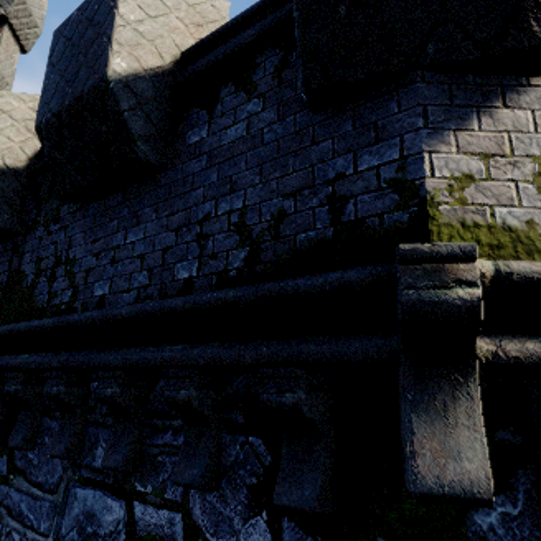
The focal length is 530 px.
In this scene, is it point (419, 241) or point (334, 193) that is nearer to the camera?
point (419, 241)

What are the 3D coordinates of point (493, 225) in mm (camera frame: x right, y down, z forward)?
(1134, -251, 2933)

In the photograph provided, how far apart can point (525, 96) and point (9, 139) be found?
5.96 m

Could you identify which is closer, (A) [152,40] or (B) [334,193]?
(B) [334,193]

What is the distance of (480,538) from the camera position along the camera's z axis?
3236 millimetres

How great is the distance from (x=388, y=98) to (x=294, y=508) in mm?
2553

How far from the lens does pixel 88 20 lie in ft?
15.6

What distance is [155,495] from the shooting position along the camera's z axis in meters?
4.50

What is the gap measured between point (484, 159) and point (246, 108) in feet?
5.96

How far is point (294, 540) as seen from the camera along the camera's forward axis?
11.8 ft

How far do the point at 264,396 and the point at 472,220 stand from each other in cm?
164

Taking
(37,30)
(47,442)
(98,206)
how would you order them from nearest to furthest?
1. (98,206)
2. (47,442)
3. (37,30)

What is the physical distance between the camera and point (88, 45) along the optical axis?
181 inches

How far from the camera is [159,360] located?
418cm

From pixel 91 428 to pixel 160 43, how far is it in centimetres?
388

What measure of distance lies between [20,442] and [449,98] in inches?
218

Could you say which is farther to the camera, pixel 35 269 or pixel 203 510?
pixel 35 269

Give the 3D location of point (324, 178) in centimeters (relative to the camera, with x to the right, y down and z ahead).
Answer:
(32, -59, 341)

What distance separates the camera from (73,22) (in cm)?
501

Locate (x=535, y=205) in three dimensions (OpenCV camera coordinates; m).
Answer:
(1.36, -0.36, 2.99)

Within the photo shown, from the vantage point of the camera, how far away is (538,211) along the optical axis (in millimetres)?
2979

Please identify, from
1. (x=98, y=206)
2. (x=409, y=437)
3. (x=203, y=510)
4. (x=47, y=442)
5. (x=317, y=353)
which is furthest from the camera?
(x=47, y=442)

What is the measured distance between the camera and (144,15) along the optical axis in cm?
464
